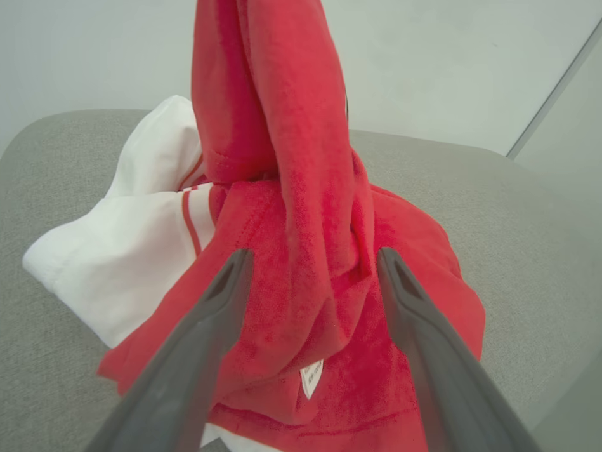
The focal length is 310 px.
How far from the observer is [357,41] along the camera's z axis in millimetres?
512

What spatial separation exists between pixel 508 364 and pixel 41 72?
23.68 inches

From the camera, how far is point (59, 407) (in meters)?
0.14

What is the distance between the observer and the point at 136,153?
19.0cm

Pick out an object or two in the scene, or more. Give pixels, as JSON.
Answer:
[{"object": "red fabric", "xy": [301, 251]}]

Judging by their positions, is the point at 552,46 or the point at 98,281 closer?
the point at 98,281

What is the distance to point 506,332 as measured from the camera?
0.24m

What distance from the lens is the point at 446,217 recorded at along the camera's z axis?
357mm

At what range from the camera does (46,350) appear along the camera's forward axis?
0.16 metres

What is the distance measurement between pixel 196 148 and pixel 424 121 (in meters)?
0.59

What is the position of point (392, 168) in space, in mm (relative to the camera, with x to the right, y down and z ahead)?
(126, -78, 420)

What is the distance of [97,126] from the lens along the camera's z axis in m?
0.32

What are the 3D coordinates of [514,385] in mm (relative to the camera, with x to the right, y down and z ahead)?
(157, 117, 204)

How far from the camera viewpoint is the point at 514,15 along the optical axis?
54.9cm

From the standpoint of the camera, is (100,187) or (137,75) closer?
(100,187)

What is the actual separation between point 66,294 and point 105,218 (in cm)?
3.7

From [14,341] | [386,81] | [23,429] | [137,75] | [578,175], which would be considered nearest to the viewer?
[23,429]

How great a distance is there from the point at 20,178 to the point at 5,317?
0.444 ft
